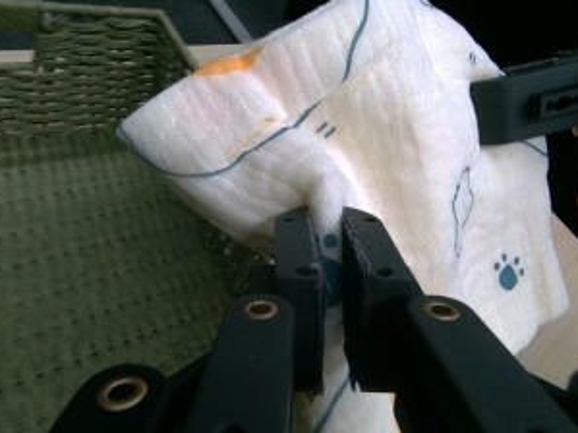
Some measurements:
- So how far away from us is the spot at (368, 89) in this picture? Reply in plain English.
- 112 millimeters from the camera.
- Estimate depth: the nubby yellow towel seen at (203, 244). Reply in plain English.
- I can't tell, because I don't see any nubby yellow towel.
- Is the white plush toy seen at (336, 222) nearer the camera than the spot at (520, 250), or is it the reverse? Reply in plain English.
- I'd need a view that shows the white plush toy, and this one doesn't.
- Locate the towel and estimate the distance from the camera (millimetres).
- (381, 130), 113 millimeters
